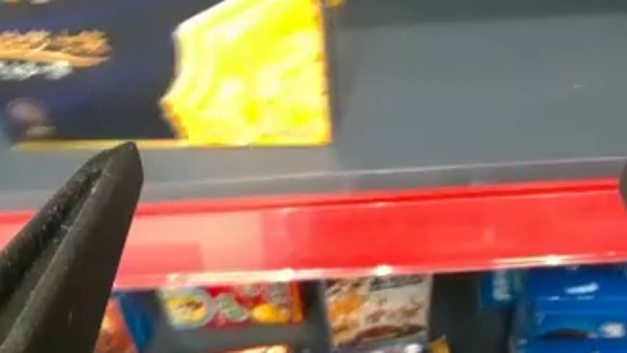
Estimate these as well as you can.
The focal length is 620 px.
Q1. Which lies at a shorter distance from the camera: pixel x=291, y=136 or pixel x=33, y=2?
A1. Pixel x=33, y=2 is nearer.

Q2. Which lies at a shorter distance from the camera: the dark box @ x=146, y=34 or pixel x=533, y=352?
A2. The dark box @ x=146, y=34 is nearer.

Q3. Which lies at a shorter distance from the camera: pixel x=382, y=36 or pixel x=235, y=193?
A3. Pixel x=235, y=193 is nearer.

